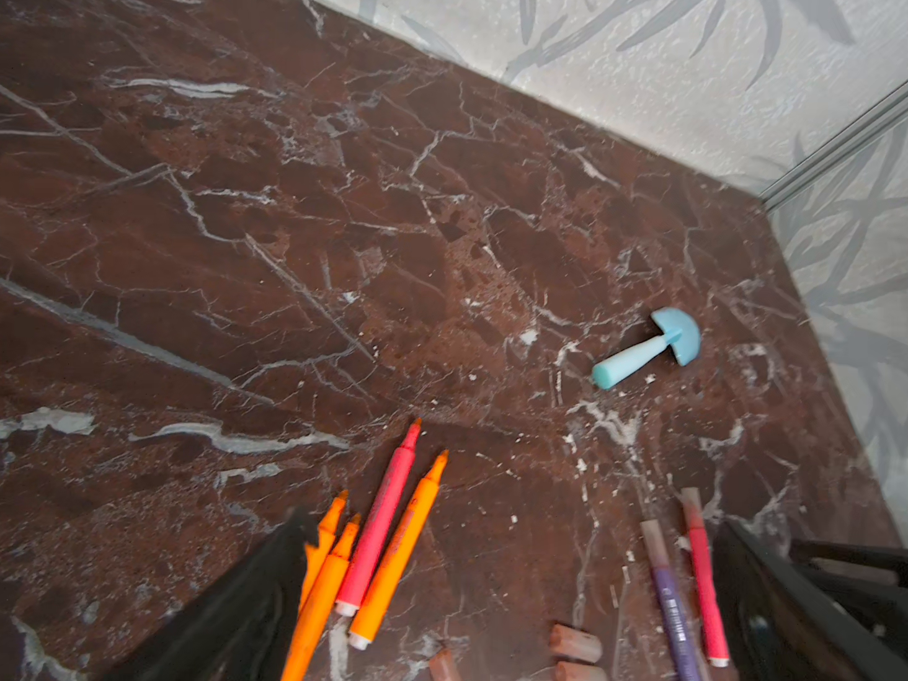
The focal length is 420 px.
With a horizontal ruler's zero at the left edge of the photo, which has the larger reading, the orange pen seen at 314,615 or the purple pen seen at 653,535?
the purple pen

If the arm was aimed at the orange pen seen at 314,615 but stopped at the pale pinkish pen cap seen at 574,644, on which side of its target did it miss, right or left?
right

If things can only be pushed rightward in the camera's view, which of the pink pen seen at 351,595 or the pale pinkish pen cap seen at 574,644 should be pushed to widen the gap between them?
the pale pinkish pen cap

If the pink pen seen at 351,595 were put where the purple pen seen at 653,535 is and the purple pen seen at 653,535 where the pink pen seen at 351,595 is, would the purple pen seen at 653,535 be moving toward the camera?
yes

